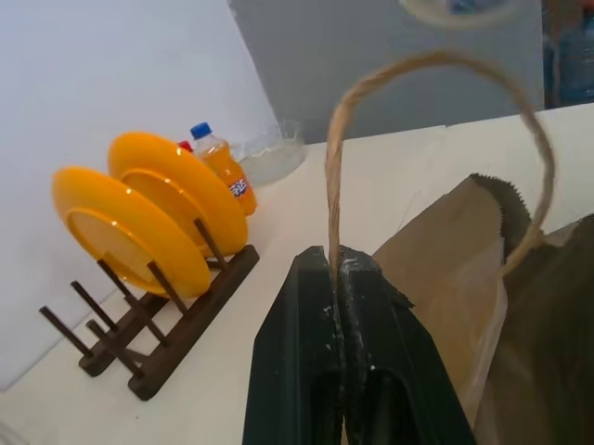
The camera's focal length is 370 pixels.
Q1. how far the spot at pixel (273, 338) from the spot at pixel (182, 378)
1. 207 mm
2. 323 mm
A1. 2

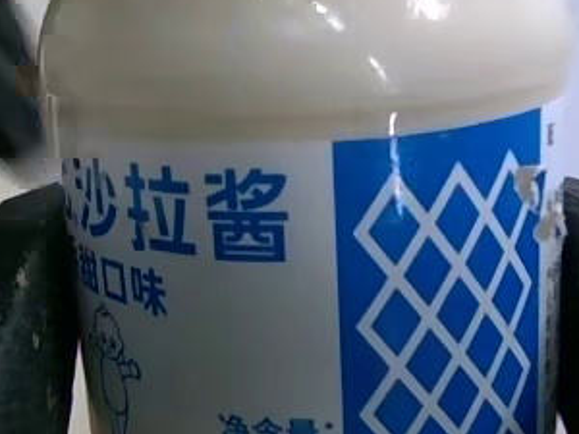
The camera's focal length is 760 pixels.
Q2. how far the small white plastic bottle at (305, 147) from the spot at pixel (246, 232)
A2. 9 mm.

